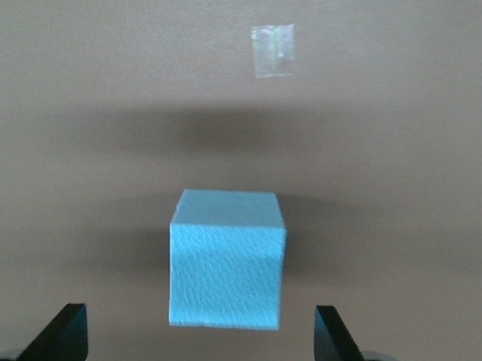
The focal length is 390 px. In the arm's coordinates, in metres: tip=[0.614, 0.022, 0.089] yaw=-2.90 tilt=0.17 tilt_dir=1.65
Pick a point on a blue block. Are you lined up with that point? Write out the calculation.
Blue block: pixel (227, 232)
Going straight down, the gripper lands at: (210, 257)
Offset right in the image ~ 0.010 m
Offset up in the image ~ 0.014 m
Image right, in the arm's axes = (cos(yaw), sin(yaw)) = (cos(-2.90), sin(-2.90)) = (-0.971, -0.239)
Image up, in the arm's axes = (-sin(yaw), cos(yaw)) = (0.239, -0.971)
Move = offset right * image right + offset up * image up = 0.010 * (-0.971, -0.239) + 0.014 * (0.239, -0.971) = (-0.006, -0.016) m
New position = tip + move = (0.614, 0.022) + (-0.006, -0.016) = (0.608, 0.006) m
Distance to move = sqrt((-0.006)**2 + (-0.016)**2) = 0.017 m
Lined up (within 0.02 m)? 0.017 < 0.02, so yes
